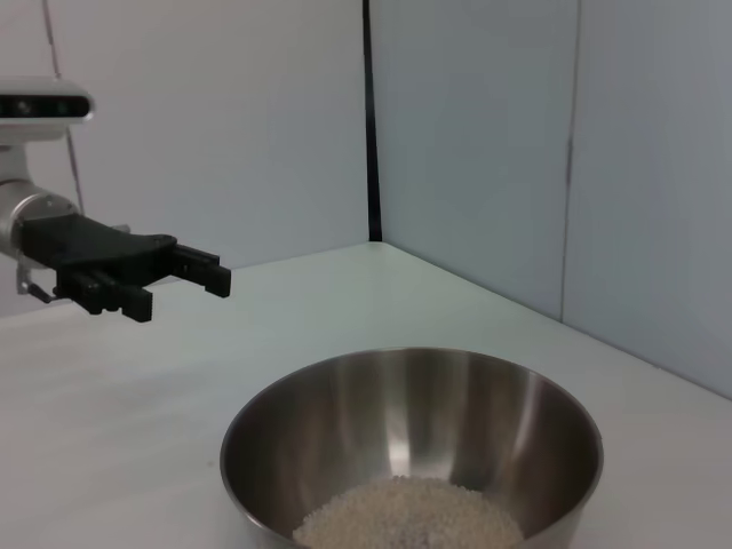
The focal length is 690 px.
Along the camera's viewing axis, the surface at 363,283 is 91.1 cm out.
Of the surface at 254,287 and the bowl at 413,446, the camera is farther from the surface at 254,287.
The image puts the surface at 531,17 at a depth of 70.2 cm.
Of the surface at 610,324 and the surface at 627,411, the camera is farther from the surface at 610,324.
